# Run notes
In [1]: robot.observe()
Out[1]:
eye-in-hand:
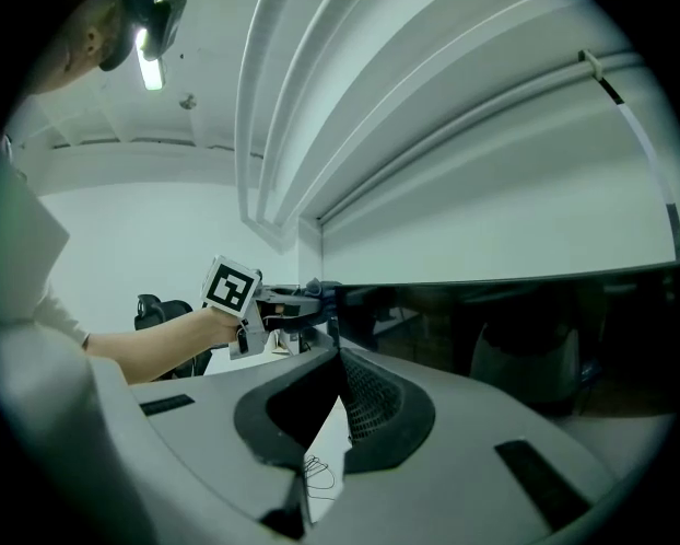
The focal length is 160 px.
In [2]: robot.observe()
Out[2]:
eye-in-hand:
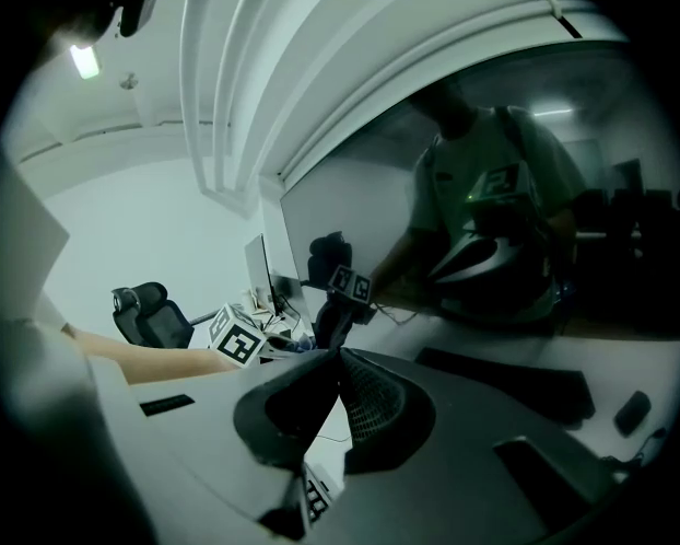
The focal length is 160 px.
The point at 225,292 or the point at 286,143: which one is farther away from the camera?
the point at 225,292
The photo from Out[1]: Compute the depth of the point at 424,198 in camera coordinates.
0.59 m
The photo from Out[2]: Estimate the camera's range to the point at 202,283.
1.53 m
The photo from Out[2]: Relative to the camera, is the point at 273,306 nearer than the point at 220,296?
yes
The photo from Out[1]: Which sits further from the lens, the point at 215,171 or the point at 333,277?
the point at 215,171
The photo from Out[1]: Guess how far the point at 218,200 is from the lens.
1.78 m
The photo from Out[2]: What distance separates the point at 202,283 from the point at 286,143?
1.66 m
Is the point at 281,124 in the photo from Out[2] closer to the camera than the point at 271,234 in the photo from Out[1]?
yes
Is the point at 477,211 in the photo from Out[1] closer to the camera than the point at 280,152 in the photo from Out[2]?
yes
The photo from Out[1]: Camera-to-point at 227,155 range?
1.89 m
